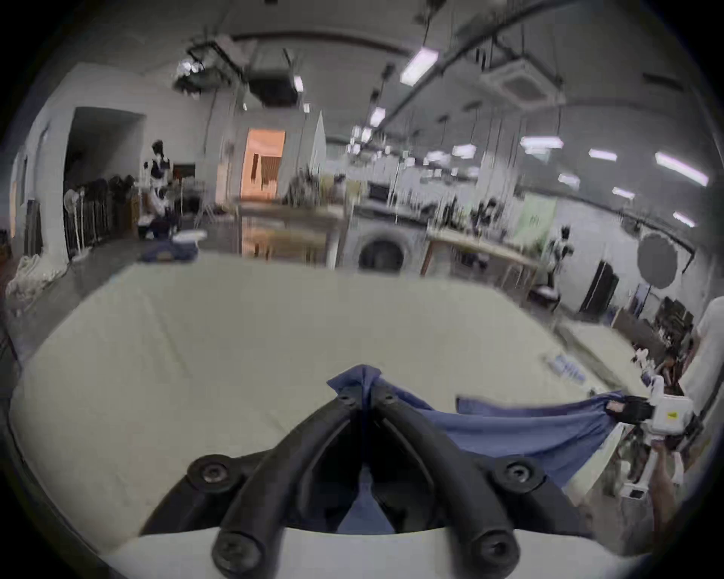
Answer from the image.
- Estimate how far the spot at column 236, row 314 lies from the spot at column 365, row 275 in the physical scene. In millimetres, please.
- 629 millimetres.
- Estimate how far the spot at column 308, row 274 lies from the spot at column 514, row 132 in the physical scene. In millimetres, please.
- 8099 millimetres.
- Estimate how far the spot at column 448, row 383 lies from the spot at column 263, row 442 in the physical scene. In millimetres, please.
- 443 millimetres.
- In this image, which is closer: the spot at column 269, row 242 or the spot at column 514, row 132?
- The spot at column 269, row 242.
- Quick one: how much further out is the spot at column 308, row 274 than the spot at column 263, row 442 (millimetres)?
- 623 millimetres.
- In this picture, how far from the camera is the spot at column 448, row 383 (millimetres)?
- 491 millimetres.
